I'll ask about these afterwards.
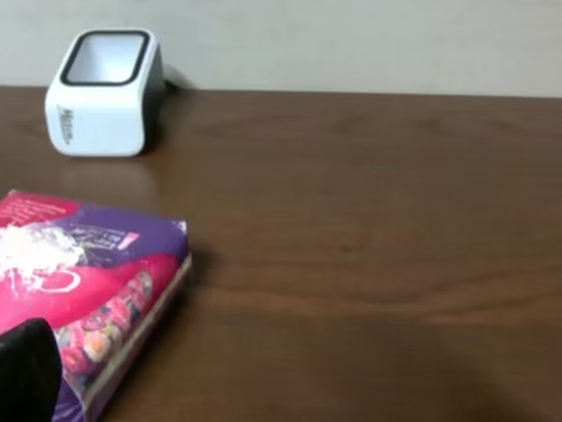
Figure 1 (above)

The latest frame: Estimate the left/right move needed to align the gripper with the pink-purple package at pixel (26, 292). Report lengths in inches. 5.5in to the left
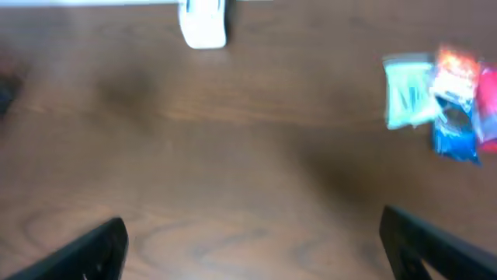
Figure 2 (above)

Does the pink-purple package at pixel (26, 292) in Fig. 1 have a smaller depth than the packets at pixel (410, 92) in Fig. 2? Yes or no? yes
